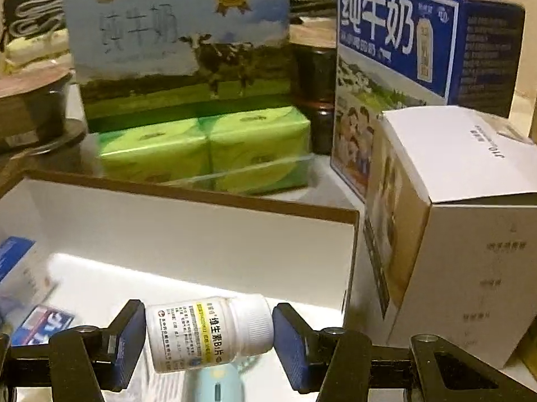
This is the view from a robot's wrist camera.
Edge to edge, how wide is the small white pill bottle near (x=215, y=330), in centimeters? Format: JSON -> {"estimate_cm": 2.1}
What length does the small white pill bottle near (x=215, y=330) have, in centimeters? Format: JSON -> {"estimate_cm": 3.8}
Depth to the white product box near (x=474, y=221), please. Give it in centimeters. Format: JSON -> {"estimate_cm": 21.1}
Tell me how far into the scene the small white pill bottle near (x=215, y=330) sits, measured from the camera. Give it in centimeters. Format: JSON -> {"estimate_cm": 12.4}
